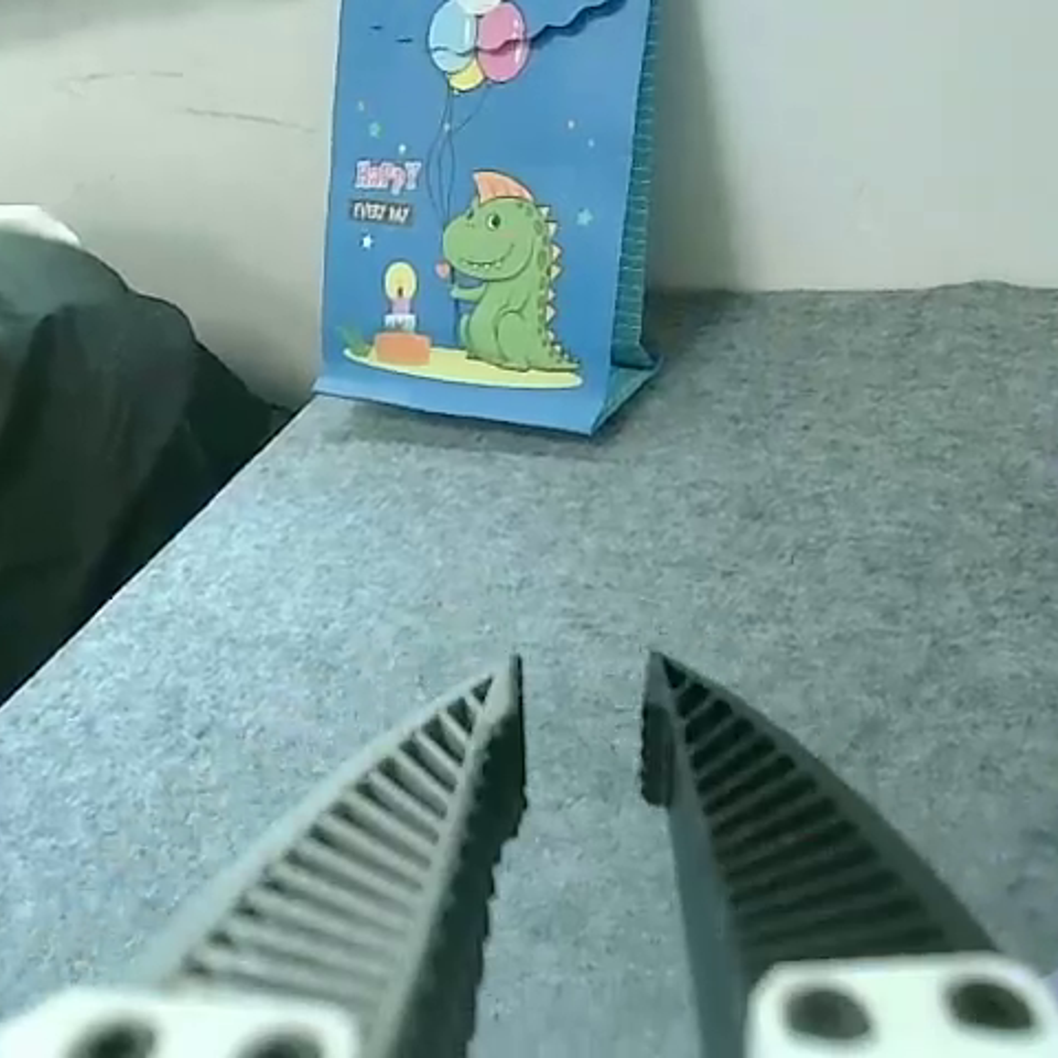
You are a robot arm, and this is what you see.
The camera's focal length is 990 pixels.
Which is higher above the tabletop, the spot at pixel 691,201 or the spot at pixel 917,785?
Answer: spot at pixel 691,201
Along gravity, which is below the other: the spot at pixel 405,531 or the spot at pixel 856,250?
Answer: spot at pixel 405,531
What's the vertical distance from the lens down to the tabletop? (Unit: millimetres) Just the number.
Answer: 282
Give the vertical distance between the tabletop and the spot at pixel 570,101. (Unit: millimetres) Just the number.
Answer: 134
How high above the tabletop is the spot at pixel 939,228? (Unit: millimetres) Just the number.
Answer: 32
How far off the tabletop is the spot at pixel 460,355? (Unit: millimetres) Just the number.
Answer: 36
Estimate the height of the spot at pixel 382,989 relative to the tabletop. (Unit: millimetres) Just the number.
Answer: 210
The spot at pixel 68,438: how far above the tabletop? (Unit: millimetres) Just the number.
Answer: 21
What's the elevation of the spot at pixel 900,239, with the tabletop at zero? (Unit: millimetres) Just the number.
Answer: 26
